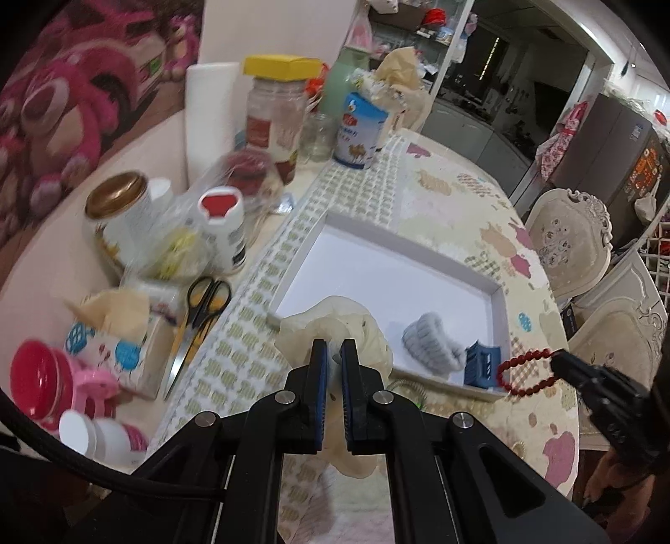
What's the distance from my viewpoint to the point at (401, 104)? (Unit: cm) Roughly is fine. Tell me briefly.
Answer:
The camera is separated from the point at (401, 104) by 43 cm.
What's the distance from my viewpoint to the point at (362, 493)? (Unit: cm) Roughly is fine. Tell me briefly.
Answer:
The camera is separated from the point at (362, 493) by 20 cm.
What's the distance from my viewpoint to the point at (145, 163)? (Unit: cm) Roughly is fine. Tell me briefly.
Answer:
The camera is separated from the point at (145, 163) by 26 cm.
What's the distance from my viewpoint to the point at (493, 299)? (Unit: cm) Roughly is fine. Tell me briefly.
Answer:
The camera is separated from the point at (493, 299) by 40 cm.
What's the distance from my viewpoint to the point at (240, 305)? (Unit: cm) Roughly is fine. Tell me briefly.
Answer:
The camera is separated from the point at (240, 305) by 30 cm.
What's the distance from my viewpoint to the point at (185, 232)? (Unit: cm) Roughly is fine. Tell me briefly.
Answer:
The camera is separated from the point at (185, 232) by 28 cm.
